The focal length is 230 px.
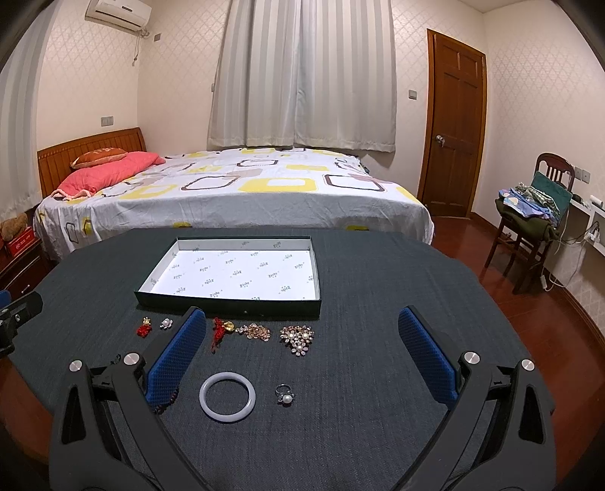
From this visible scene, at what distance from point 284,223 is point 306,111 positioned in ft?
4.883

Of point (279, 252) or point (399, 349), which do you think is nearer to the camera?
point (399, 349)

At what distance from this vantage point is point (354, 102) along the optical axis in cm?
169.4

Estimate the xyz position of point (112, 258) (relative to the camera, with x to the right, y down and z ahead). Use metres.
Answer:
(-0.523, 0.041, 0.484)

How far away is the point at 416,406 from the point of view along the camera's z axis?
209mm

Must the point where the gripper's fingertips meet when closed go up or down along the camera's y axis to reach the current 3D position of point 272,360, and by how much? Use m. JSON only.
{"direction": "down", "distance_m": 0.119}

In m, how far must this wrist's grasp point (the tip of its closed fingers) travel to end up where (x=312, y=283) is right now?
0.303

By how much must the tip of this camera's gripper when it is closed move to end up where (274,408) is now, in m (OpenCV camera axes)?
(-0.034, 0.153, 0.089)

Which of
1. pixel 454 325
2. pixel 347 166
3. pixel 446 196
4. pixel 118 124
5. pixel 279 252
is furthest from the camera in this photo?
pixel 446 196

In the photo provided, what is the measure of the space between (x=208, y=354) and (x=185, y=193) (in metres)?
0.643

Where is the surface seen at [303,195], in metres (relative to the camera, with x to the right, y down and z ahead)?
(0.002, -0.145, 0.692)

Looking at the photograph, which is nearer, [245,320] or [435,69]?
[245,320]

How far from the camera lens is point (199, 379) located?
242mm

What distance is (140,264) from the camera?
464 mm

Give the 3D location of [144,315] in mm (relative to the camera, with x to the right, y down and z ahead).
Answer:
(-278, 126, 326)

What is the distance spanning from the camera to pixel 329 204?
2.286 ft

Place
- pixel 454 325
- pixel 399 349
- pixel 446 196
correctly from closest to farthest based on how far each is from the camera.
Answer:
1. pixel 399 349
2. pixel 454 325
3. pixel 446 196

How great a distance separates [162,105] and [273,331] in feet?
8.032

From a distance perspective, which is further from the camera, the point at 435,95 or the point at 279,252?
the point at 435,95

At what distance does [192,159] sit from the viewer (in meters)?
1.606

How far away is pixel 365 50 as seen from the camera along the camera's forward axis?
145.2 centimetres

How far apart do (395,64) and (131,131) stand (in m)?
2.579

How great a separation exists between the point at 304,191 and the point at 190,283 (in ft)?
1.449

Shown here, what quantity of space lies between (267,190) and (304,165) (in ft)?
1.754

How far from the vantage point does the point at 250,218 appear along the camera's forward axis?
2.317 feet

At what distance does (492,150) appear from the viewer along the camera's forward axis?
173.2cm

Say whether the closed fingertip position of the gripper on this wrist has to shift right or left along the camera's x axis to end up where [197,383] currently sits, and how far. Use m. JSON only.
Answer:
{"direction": "left", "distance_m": 0.135}
